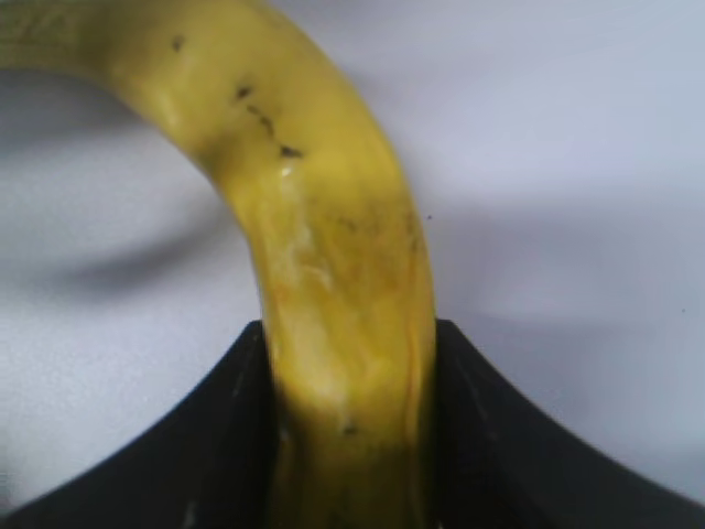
Prompt: Looking at this photo, is the surface at (279, 31) or the surface at (509, 477) farther from where the picture was taken? Tell me briefly.
Response: The surface at (279, 31) is further away.

Prompt: Looking at this photo, is the yellow skin at (348, 331) or the surface at (120, 138) farther from where the picture was taken? Tell me briefly.
Response: The surface at (120, 138) is further away.

Prompt: Looking at this photo, is the surface at (130, 139) or the surface at (334, 477) farther from where the picture was taken? Tell me briefly.
Response: The surface at (130, 139) is further away.

